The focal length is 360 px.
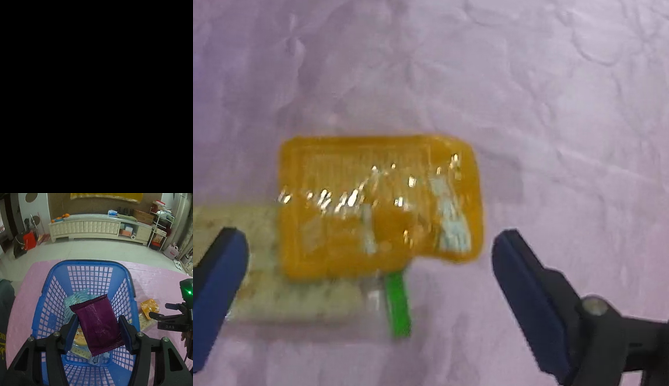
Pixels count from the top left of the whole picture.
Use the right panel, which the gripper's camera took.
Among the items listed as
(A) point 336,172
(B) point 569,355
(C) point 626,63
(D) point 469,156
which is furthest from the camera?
(C) point 626,63

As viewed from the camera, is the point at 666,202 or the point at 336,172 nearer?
the point at 336,172

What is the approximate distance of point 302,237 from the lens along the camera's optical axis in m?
0.136

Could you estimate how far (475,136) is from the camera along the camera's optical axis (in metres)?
0.170

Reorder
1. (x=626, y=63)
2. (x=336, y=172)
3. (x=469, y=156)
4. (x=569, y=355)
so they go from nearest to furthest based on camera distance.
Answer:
(x=569, y=355) < (x=336, y=172) < (x=469, y=156) < (x=626, y=63)

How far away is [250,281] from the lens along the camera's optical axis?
0.445 ft

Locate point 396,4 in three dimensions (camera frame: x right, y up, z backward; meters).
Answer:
(-0.018, 0.107, -0.183)

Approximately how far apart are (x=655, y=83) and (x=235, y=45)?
0.848 ft

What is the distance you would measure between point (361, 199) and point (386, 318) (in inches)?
2.15

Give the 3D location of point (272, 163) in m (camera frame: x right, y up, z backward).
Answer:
(-0.076, 0.013, -0.160)

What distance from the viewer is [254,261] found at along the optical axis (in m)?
0.137

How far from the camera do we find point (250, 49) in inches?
6.73

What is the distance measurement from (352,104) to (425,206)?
0.064 m

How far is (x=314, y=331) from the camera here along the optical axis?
0.146 metres

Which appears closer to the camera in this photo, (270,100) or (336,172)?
(336,172)

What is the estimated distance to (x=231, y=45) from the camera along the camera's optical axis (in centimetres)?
17.1

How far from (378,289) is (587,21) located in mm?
195

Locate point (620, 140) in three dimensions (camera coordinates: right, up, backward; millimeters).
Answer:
(106, 25, -176)

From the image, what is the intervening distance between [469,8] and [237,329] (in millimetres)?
211

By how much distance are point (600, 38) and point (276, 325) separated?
0.238 metres

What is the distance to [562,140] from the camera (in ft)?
0.569

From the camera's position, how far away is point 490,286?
0.515 ft

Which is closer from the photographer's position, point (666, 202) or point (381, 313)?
point (381, 313)
